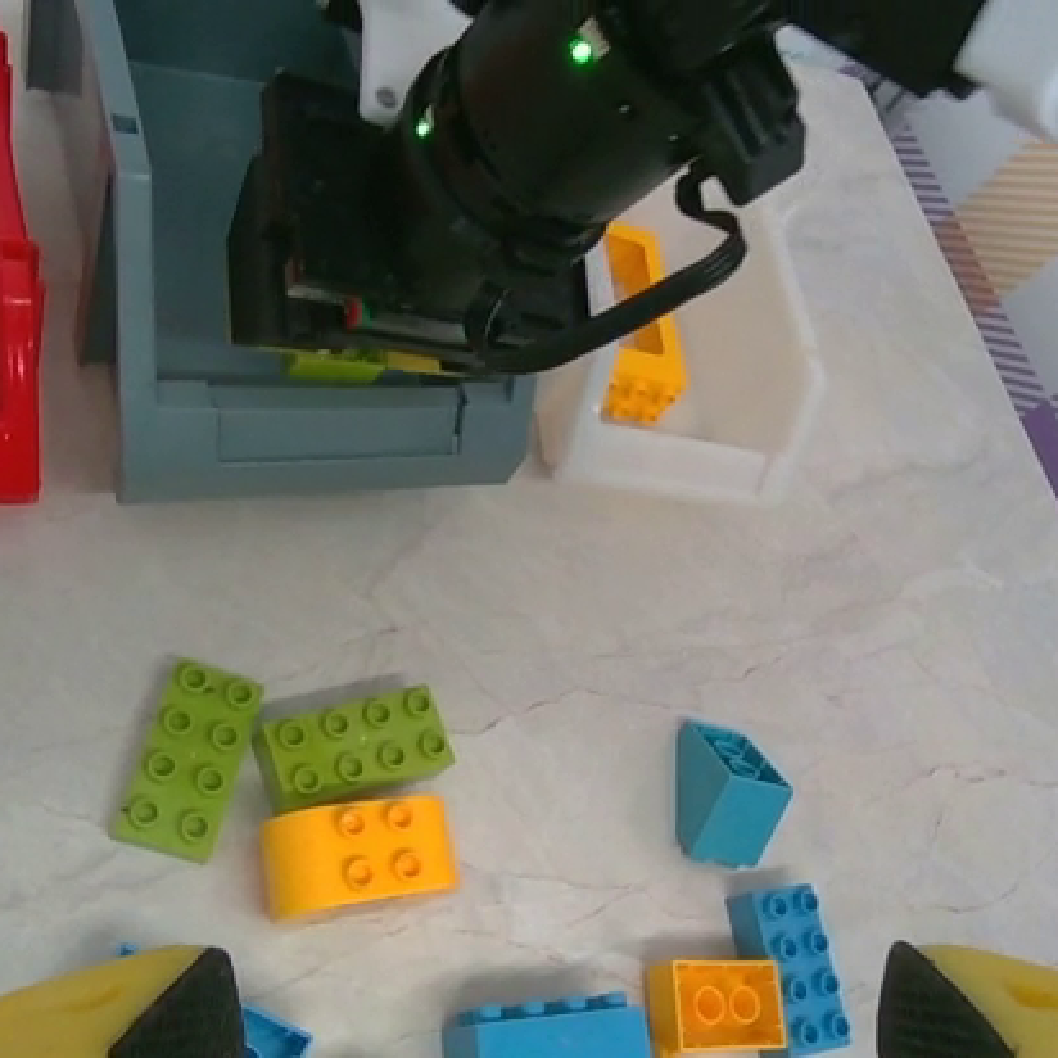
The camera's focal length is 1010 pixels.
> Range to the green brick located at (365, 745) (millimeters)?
353 millimeters
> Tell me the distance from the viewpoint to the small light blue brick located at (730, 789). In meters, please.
0.40 meters
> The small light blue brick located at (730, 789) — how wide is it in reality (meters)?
0.05 meters
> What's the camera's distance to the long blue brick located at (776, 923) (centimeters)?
40 centimeters
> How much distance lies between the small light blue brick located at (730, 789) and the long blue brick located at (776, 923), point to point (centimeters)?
6 centimeters
